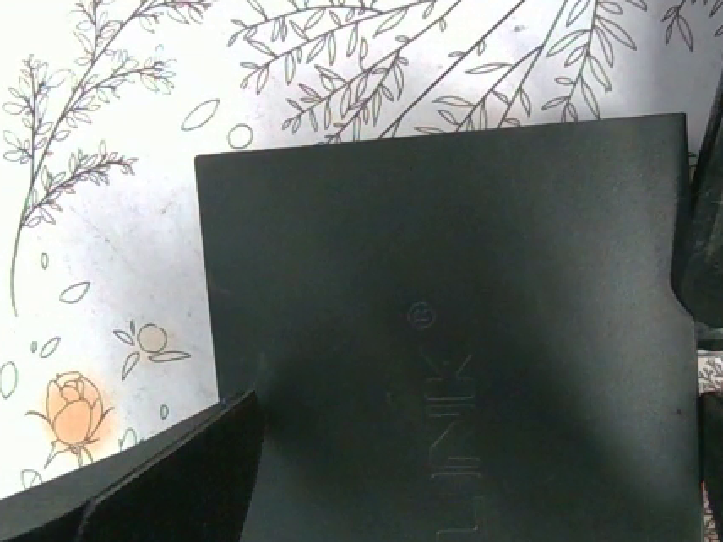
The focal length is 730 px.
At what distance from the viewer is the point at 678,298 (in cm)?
13.0

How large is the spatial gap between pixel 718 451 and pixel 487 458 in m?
0.04

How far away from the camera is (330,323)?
15.2cm

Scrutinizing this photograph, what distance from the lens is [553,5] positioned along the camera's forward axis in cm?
16.0

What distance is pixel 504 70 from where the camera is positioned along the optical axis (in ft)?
0.54

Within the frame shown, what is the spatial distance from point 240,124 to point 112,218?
4.1 cm

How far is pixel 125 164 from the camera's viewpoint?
7.57 inches

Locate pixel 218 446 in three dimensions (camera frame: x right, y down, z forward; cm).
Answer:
(-2.4, 3.0, 12.8)

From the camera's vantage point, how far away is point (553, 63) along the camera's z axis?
0.16 m

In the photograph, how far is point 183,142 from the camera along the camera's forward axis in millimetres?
188

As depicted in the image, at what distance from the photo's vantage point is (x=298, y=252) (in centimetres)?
15.3

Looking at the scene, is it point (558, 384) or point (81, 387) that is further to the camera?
point (81, 387)

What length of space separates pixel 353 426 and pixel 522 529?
0.04 metres

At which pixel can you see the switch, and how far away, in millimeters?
(448,282), 144 millimeters

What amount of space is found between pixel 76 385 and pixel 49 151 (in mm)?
60

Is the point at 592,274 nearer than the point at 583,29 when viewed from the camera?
Yes

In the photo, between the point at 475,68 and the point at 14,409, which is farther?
the point at 14,409

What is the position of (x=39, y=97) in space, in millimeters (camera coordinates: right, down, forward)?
(-78, -43, 198)
